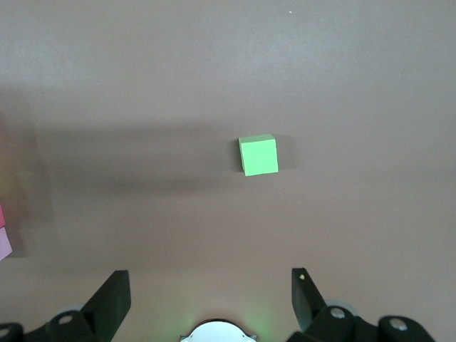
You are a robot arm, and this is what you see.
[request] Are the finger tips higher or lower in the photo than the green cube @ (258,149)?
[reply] lower
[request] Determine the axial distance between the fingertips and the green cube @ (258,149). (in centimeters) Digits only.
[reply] 32.0
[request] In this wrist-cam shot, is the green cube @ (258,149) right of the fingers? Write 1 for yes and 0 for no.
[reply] 1
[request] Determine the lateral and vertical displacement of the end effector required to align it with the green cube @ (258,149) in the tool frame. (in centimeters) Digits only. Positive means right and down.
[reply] [6.4, -6.2]
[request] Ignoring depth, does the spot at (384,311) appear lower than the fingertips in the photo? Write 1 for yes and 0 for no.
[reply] 1
